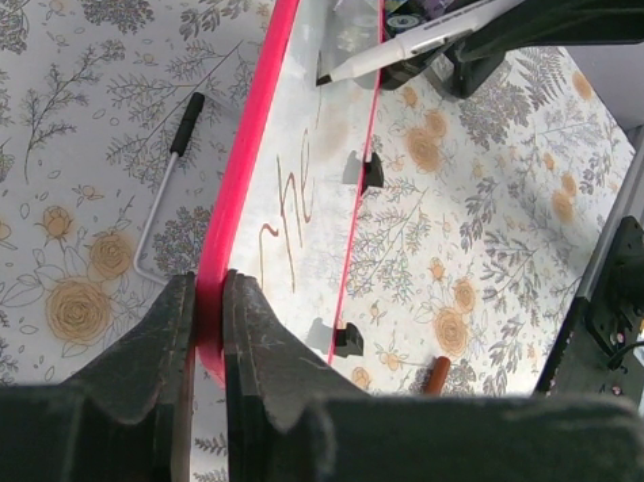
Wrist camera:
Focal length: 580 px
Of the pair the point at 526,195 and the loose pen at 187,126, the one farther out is the point at 526,195.
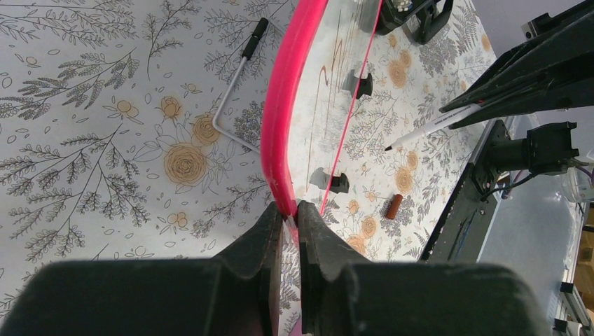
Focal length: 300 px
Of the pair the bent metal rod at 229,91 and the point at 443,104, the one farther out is the point at 443,104.
